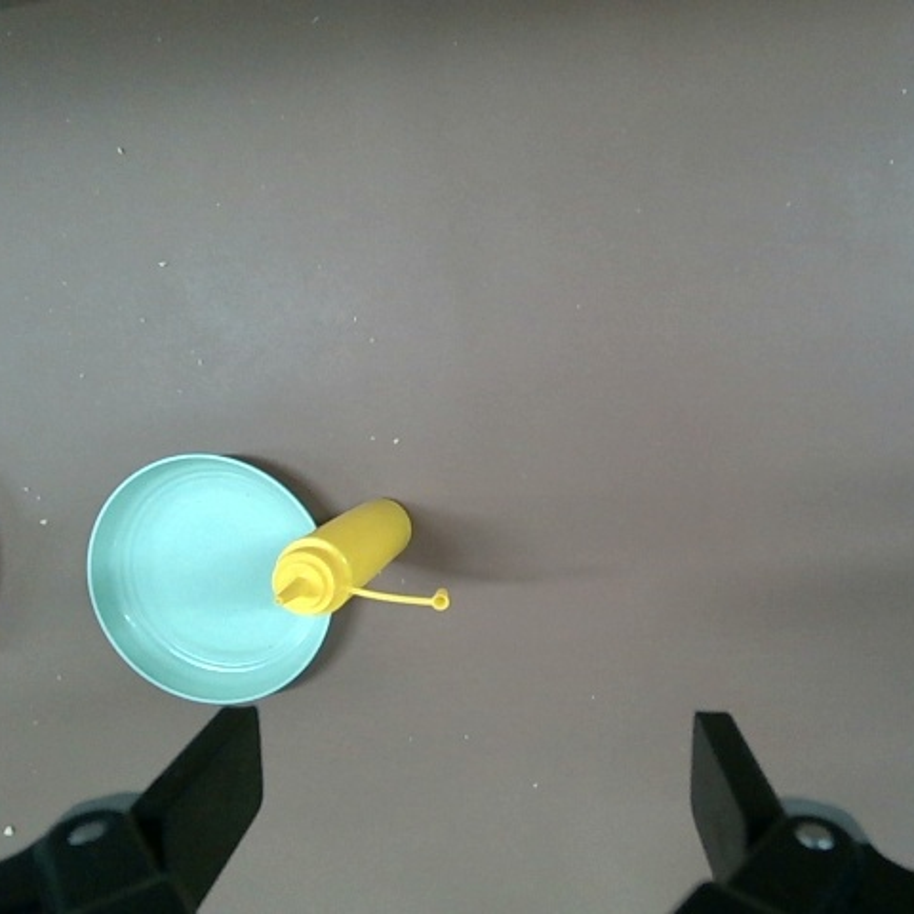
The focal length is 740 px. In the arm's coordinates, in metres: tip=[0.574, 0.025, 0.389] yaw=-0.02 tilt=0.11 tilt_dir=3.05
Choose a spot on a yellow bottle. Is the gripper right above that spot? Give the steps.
Yellow bottle: pixel (326, 570)
Going straight down, the gripper lands at: (570, 483)
Error right in the picture ≈ -0.132 m
Error up in the picture ≈ -0.030 m
Picture right, in the arm's axes = (cos(yaw), sin(yaw)) = (cos(-0.02), sin(-0.02)) = (1.000, -0.020)
Picture up, in the arm's axes = (-sin(yaw), cos(yaw)) = (0.020, 1.000)
Move = error right × picture right + error up × picture up = -0.132 × (1.000, -0.020) + (-0.030) × (0.020, 1.000) = (-0.133, -0.027) m
New position = tip + move = (0.574, 0.025) + (-0.133, -0.027) = (0.441, -0.002) m
Distance to move = √((-0.133)² + (-0.027)²) = 0.136 m
Lined up (within 0.02 m)? 0.136 ≥ 0.02, so no
